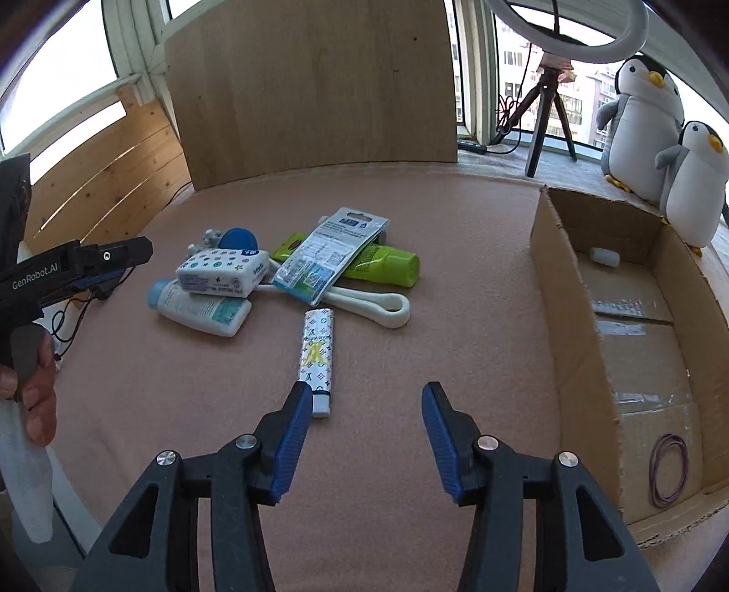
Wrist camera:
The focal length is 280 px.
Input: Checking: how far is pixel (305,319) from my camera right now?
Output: 214 mm.
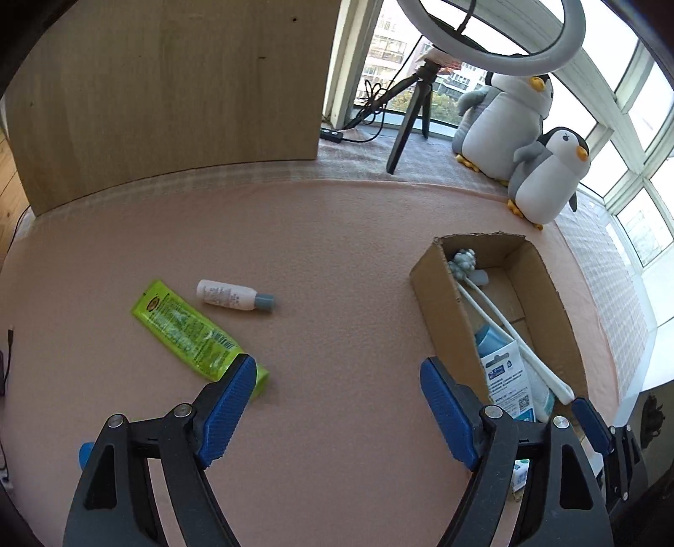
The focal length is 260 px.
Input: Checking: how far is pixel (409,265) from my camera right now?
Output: 284 mm.
